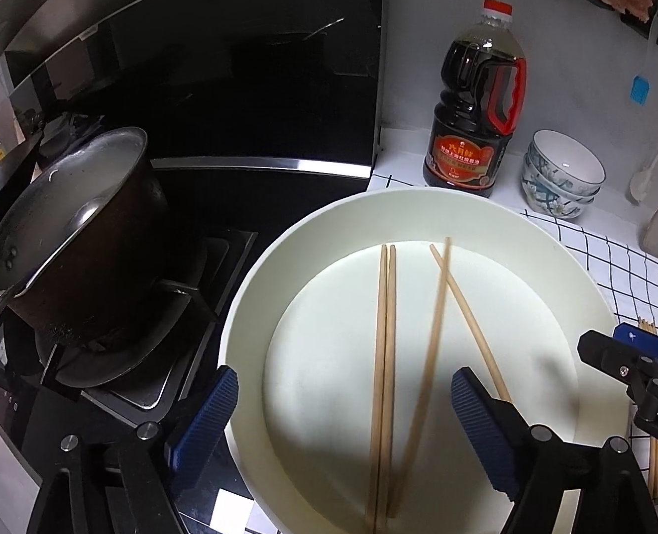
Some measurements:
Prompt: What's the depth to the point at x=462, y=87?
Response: 10.3 inches

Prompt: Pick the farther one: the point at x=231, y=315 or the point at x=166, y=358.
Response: the point at x=166, y=358

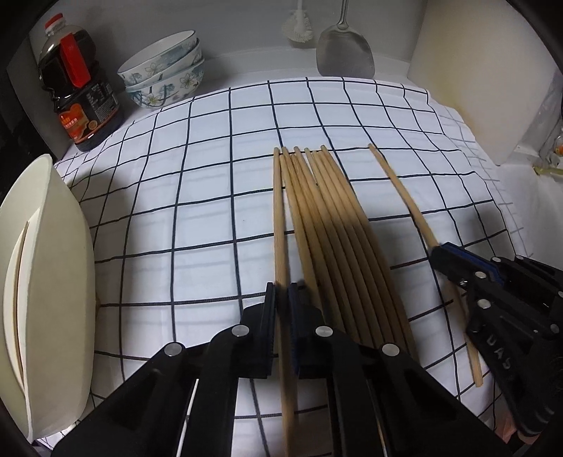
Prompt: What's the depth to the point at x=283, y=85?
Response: 8.3 inches

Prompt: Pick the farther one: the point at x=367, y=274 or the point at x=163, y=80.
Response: the point at x=163, y=80

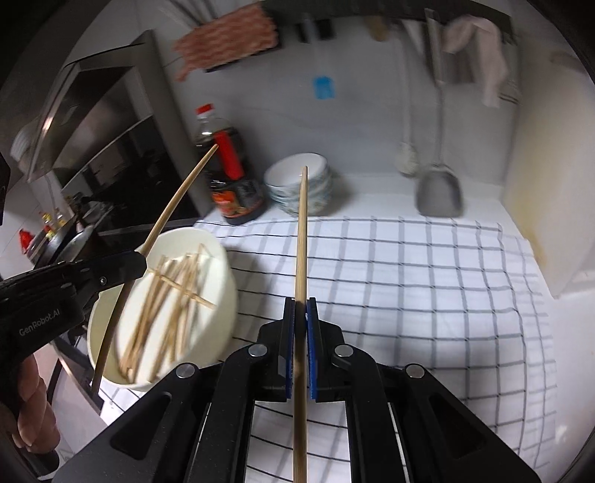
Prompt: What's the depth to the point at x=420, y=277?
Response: 11.5 inches

